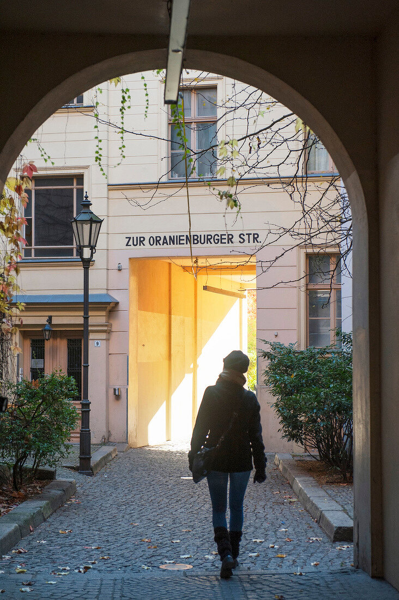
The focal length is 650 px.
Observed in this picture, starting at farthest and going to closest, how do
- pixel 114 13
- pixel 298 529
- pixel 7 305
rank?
1. pixel 7 305
2. pixel 298 529
3. pixel 114 13

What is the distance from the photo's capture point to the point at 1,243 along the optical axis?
14.7 metres

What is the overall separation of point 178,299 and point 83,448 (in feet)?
25.7

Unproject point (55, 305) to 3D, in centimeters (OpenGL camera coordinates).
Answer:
(-332, -13, -1515)

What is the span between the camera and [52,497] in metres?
8.23

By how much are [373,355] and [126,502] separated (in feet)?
17.7

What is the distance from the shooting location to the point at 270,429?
14.6 metres

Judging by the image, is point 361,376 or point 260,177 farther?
point 260,177

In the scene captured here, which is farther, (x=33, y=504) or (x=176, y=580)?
(x=33, y=504)

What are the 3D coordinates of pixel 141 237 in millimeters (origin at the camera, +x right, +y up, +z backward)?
(-1342, 1456, -15281)

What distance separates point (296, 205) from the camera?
1486 centimetres

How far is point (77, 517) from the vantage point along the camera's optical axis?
7.96 meters

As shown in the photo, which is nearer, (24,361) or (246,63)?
(246,63)

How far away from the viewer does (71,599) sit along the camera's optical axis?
4531 millimetres

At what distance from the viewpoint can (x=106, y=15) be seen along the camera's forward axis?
471 cm

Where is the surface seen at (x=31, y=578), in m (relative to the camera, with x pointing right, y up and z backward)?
(-1.32, -2.18, -5.14)

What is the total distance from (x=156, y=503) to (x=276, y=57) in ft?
20.6

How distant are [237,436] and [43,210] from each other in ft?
38.4

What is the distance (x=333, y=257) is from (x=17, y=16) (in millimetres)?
11001

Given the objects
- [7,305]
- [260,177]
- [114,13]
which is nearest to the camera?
[114,13]

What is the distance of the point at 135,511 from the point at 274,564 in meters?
3.13

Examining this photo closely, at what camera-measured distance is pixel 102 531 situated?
7.23 meters

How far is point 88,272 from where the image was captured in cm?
1145
